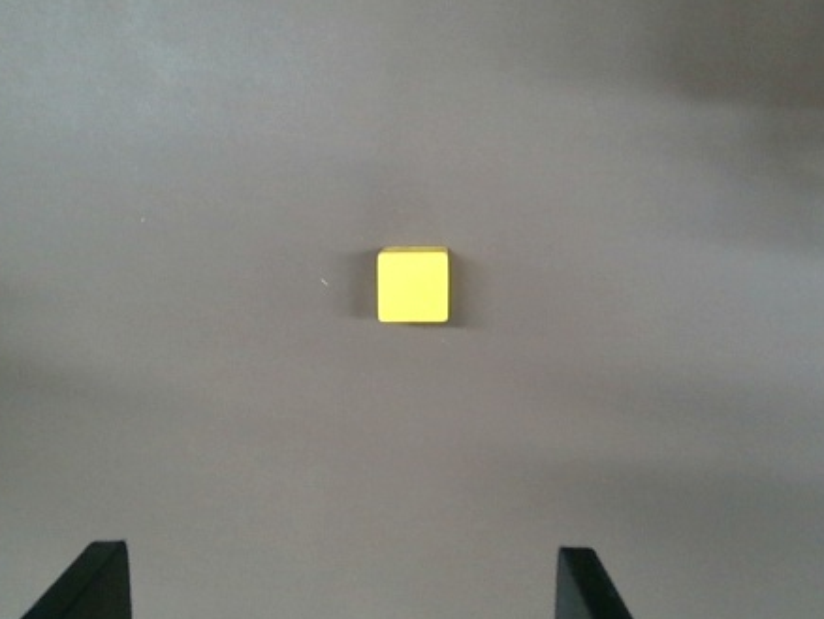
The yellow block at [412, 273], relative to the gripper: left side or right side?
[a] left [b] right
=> [b] right
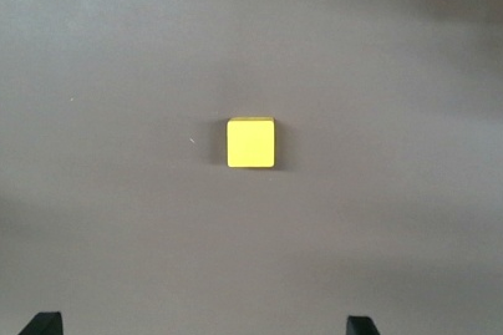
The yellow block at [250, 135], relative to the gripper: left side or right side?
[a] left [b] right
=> [b] right
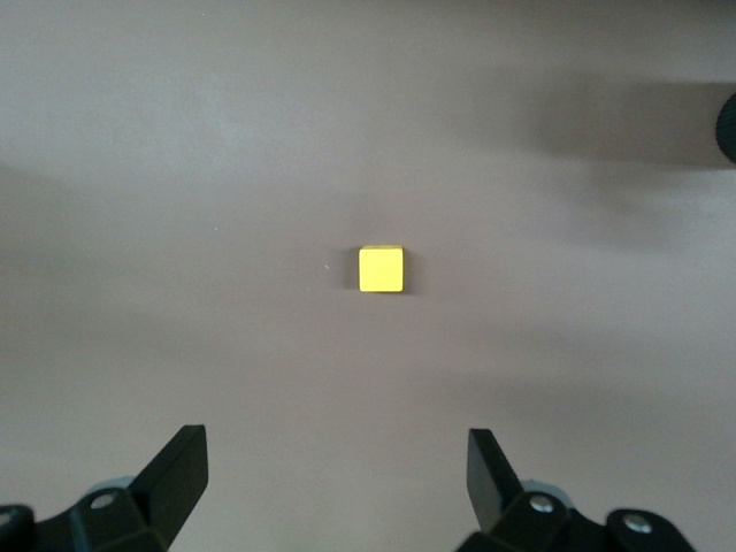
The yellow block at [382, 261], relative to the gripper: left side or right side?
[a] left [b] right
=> [b] right
